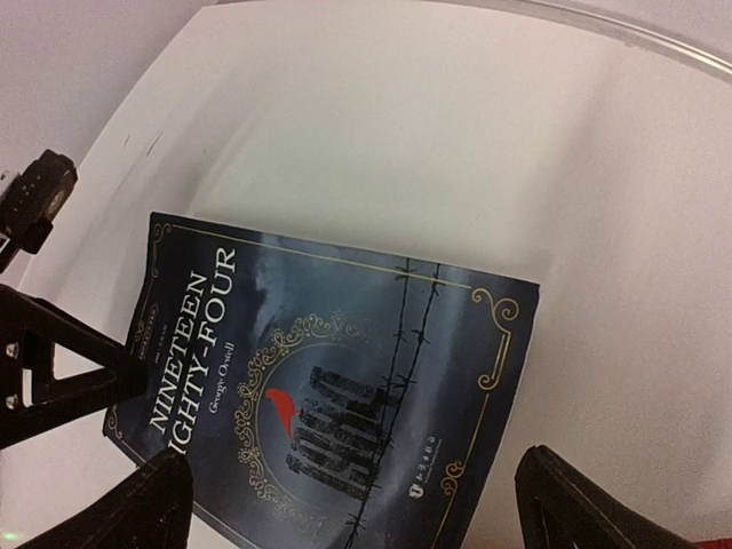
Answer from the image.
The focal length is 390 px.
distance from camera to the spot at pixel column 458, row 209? Looks like 17.7 centimeters.
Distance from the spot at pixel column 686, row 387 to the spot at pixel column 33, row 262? Around 58.3 centimeters.
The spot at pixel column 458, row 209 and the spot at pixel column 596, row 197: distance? Around 6.5 centimeters, point to point.
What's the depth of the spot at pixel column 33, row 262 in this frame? 36.6 centimeters from the camera.
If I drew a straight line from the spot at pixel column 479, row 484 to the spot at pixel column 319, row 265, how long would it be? Around 10.8 centimeters.
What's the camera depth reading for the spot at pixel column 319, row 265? It's about 16.7 centimeters away.
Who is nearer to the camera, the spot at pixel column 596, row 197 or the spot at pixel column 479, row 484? The spot at pixel column 479, row 484 is closer.
